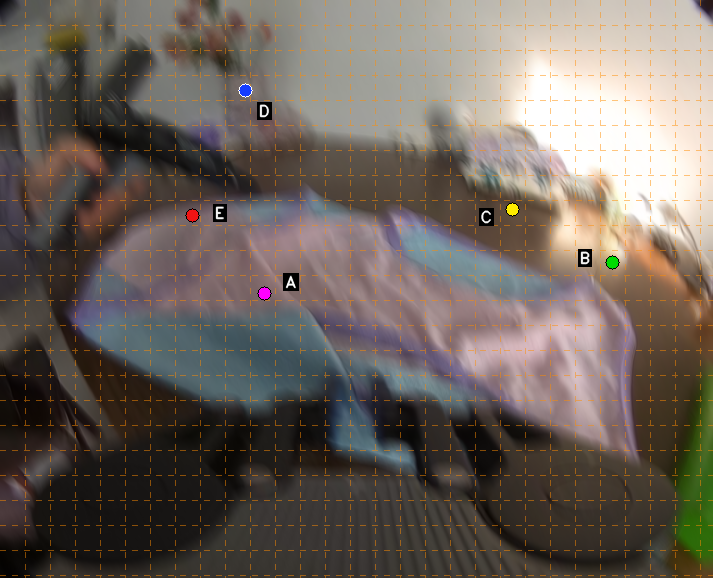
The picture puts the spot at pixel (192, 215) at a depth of 380 millimetres.
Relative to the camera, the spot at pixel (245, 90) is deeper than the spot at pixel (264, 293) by 612 millimetres.
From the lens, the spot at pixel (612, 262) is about 316 millimetres away.
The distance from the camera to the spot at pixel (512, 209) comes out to 426 millimetres.
